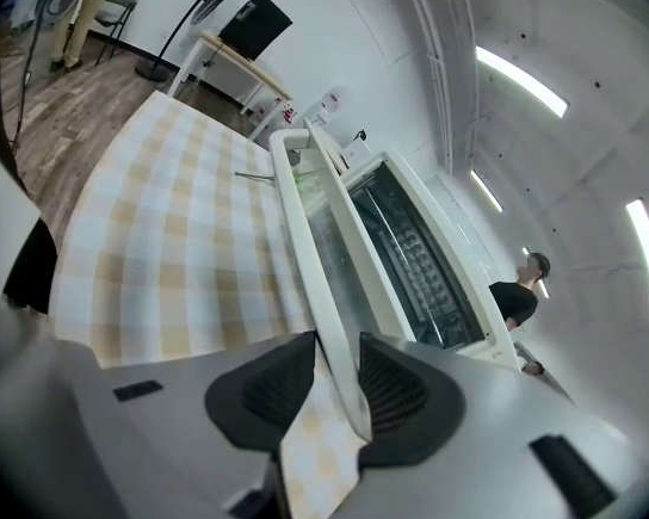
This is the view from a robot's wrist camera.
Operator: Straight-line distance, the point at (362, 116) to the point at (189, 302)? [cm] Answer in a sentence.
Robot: The point at (362, 116) and the point at (189, 302) sit about 381.5 cm from each other.
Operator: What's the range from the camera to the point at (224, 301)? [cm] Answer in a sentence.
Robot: The depth of the point at (224, 301) is 22.0 cm.
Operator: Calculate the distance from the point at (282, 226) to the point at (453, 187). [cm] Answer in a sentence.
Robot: Going straight from the point at (282, 226) to the point at (453, 187) covers 581.2 cm.
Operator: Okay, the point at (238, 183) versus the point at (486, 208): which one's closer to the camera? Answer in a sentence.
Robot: Of the point at (238, 183) and the point at (486, 208), the shallower in depth is the point at (238, 183).
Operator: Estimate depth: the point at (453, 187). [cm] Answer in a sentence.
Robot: The point at (453, 187) is at a depth of 426.7 cm.
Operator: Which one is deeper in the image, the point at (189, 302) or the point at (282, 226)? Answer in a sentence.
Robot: Of the point at (282, 226) and the point at (189, 302), the camera is farther from the point at (282, 226).
